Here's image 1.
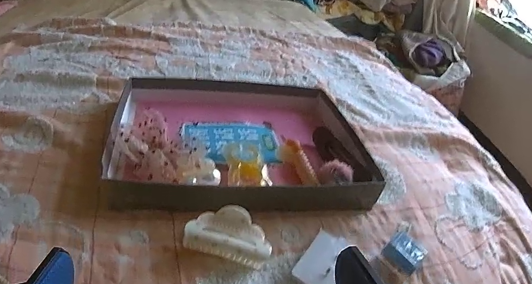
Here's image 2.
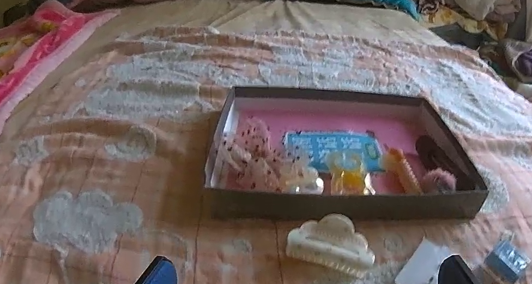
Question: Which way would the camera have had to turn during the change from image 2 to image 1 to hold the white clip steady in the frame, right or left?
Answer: left

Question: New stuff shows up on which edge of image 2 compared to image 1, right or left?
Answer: left

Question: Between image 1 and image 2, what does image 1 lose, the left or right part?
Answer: left

